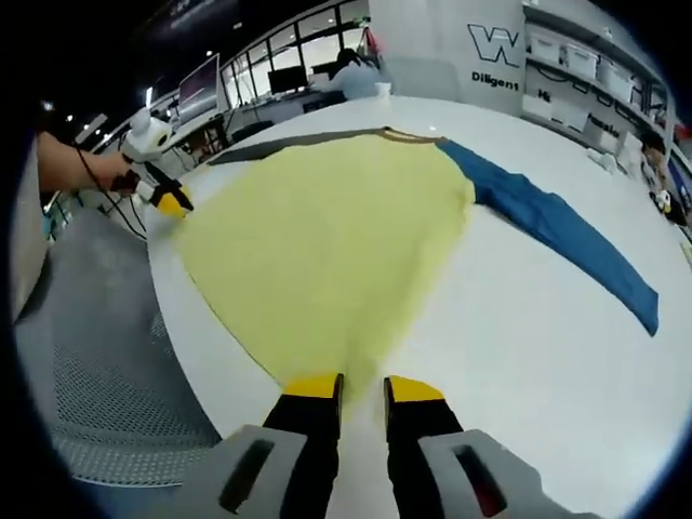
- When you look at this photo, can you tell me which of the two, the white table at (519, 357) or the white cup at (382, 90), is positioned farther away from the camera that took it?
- the white cup
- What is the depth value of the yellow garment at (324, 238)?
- roughly 0.199 metres
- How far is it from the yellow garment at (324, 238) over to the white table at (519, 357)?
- roughly 0.178 metres
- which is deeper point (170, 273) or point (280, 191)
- point (280, 191)
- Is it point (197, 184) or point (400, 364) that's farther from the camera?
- point (197, 184)
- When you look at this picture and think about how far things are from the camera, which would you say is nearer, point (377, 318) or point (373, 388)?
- point (373, 388)
